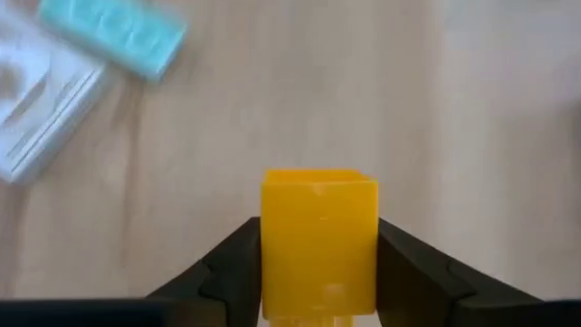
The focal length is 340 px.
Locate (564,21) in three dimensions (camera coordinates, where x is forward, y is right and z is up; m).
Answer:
(0.296, 0.233, 0.121)

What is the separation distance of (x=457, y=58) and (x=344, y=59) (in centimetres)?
9.3

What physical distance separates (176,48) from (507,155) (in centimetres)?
23.9

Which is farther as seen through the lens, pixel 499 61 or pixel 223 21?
pixel 499 61

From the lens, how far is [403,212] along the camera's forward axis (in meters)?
0.22

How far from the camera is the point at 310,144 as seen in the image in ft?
0.68

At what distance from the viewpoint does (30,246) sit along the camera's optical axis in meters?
0.15

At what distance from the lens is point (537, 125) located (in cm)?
26.6

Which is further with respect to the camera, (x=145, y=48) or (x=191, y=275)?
(x=145, y=48)

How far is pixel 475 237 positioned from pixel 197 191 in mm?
186

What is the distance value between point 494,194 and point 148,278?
232mm

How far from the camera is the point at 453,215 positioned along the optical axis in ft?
0.75

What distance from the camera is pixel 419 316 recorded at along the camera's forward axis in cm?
6.9

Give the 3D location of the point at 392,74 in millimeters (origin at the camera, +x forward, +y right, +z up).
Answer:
(233, 69, 60)

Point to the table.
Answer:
[445,118]

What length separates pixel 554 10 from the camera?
29.4 cm

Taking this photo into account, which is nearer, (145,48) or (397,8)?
(145,48)

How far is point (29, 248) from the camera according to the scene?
154 mm
